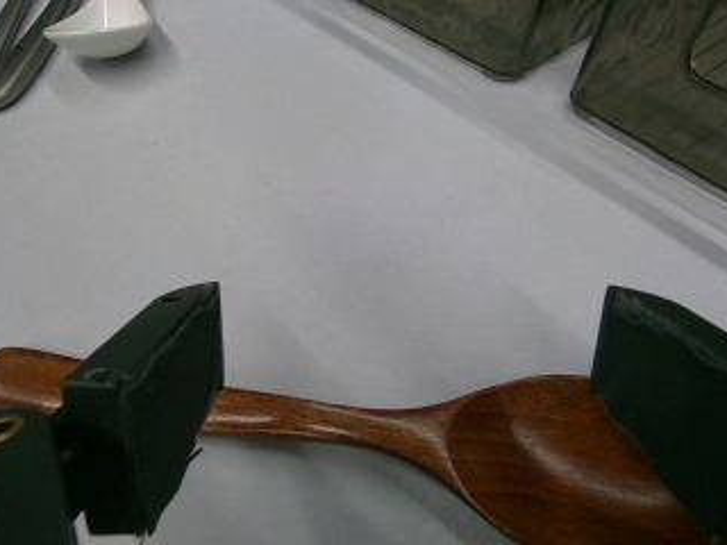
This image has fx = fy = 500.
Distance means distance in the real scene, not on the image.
(1) Length of the straight line joining pixel 51,80 and pixel 196,46? A rough figure will do.
Solution: around 0.06 m
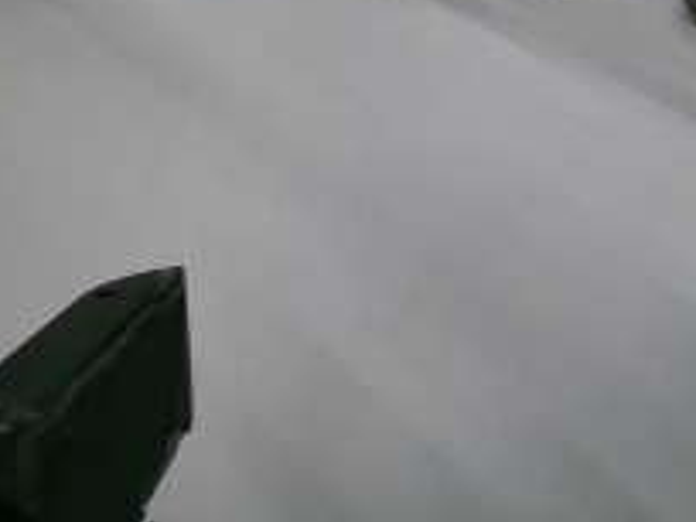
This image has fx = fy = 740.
(2) Length of the straight line joining pixel 281,185 and pixel 564,213? A rough figure will do.
Solution: around 0.07 m
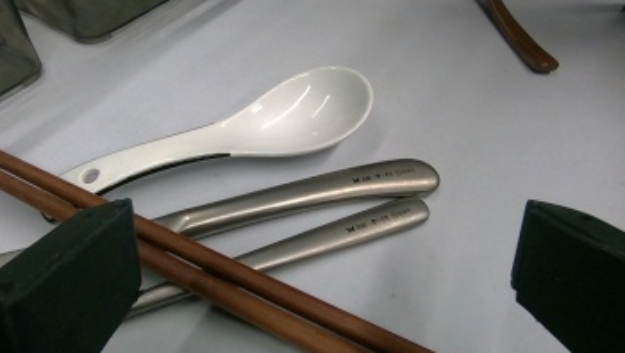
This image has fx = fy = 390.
(3) Length of the straight line joining pixel 558,75 and pixel 216,29? A rough figure will do.
Solution: around 0.20 m
